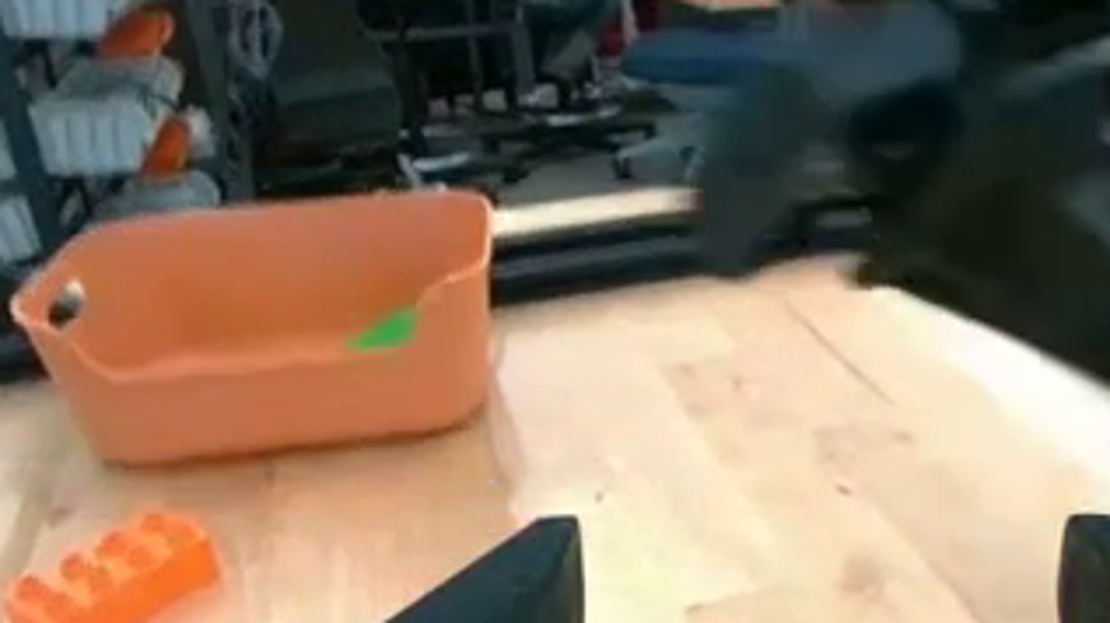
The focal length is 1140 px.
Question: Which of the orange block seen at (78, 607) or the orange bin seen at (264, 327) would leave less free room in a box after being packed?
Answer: the orange bin

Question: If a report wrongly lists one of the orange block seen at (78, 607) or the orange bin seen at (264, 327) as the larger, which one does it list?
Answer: the orange block

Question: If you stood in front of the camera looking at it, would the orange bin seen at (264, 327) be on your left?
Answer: no

